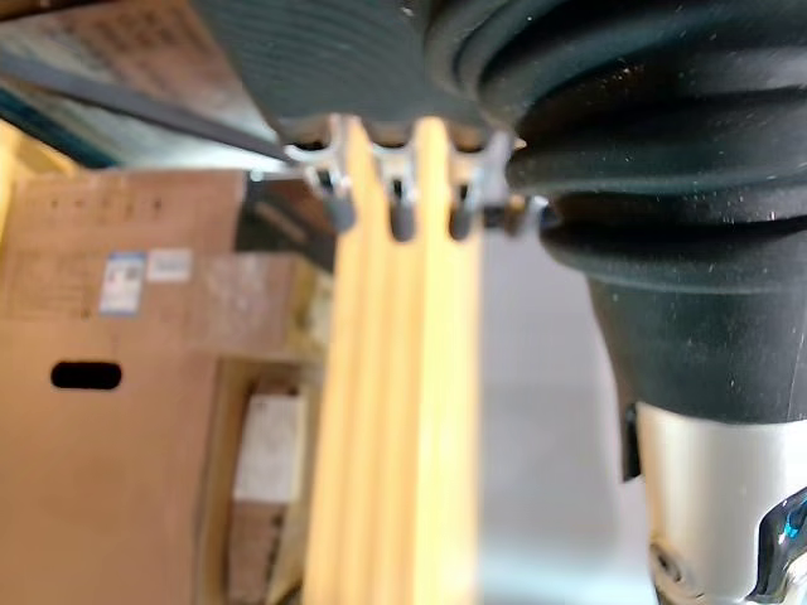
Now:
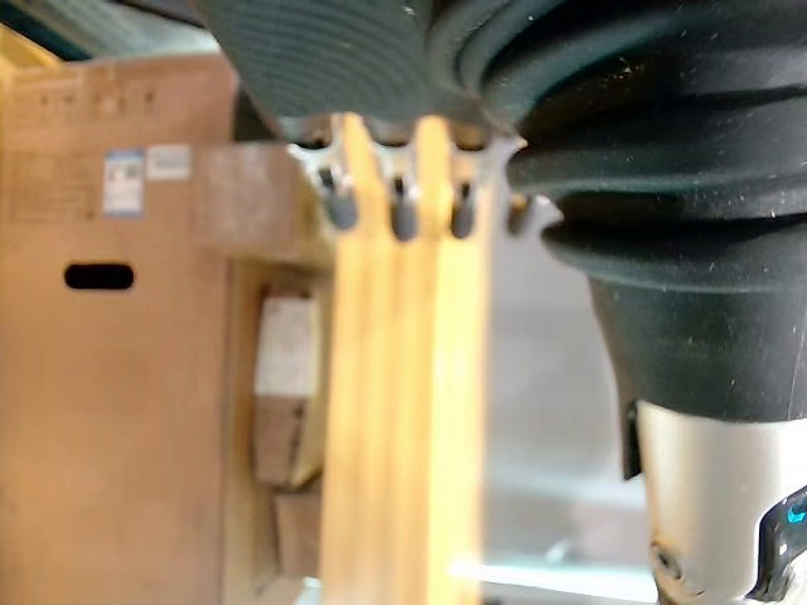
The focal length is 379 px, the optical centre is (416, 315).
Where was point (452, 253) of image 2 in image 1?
[437, 394]
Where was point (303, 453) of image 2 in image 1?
[280, 568]
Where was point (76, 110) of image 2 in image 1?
[84, 213]
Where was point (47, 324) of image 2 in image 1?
[26, 422]
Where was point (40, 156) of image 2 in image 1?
[44, 255]
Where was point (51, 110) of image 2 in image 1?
[60, 212]
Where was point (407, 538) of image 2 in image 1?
out of view
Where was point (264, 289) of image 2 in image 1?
[251, 386]
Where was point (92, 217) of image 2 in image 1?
[87, 316]
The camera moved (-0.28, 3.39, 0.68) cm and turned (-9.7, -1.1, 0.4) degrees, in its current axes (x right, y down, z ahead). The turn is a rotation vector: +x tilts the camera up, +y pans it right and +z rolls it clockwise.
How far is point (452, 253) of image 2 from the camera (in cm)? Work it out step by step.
Same point in image 1: (437, 394)
Lens distortion: small
Corrected for the turn = (437, 394) rotated by (9.7, 1.1, -0.4) degrees = (444, 329)
Disparity in y = 329 - 253 = 76 px
Pixels from centre = 329 - 315 = 14 px
Depth = (focal length * move down - pixels from centre * move ahead) / disparity = (379 * 3.39 - 14 * 0.68) / 76 = (1284.81 - 9.52) / 76 = 1275.29 / 76 = 16.8 cm
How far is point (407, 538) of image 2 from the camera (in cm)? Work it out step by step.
Same point in image 1: out of view, so can't triangulate
Depth ~ 15.9 cm
